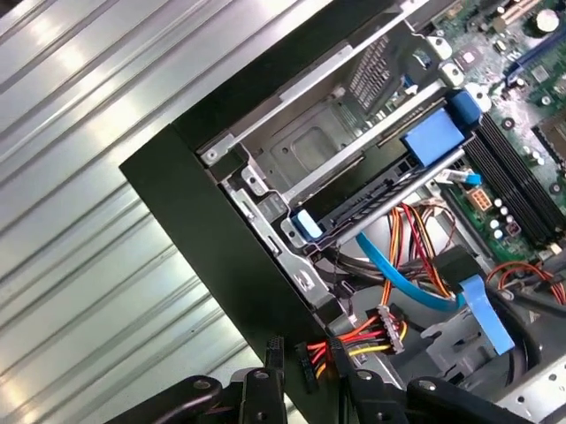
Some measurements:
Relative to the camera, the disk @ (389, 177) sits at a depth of 19 centimetres.
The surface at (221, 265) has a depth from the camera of 18 centimetres.
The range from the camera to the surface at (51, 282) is 35 centimetres.
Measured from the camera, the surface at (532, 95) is 32 centimetres away.
